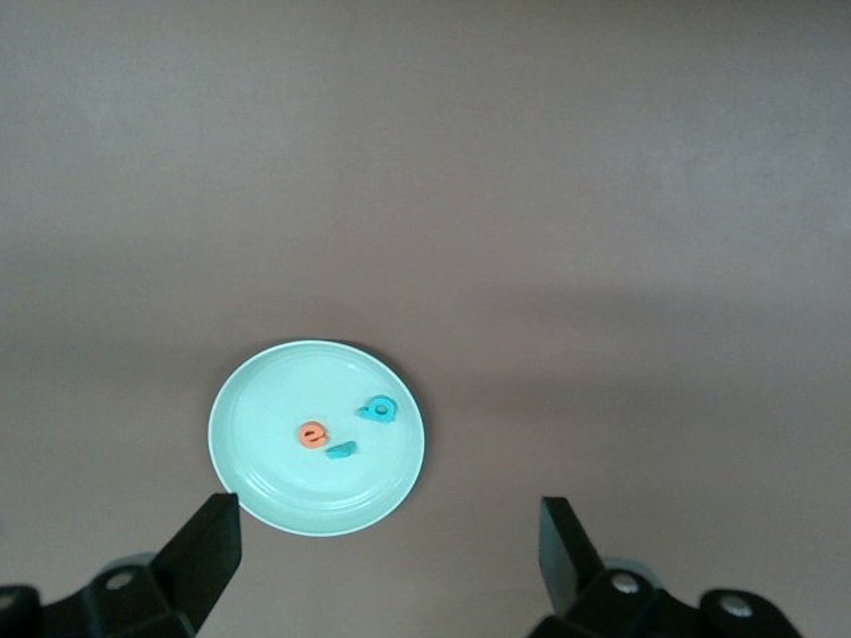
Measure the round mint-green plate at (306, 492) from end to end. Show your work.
True size ≈ 19.7 cm
Edges: (209, 437), (423, 437)
Apparent size = 423 - 209 = 214 px
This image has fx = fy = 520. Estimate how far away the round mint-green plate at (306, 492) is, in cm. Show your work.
Distance from the camera = focal length × true size / apparent size = 520 × 19.7 / 214 = 47.9 cm
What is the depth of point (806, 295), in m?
0.474
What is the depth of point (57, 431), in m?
0.495
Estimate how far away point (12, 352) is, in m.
0.475
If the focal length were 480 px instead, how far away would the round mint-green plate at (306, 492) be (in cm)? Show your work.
Distance from the camera = focal length × true size / apparent size = 480 × 19.7 / 214 = 44.2 cm
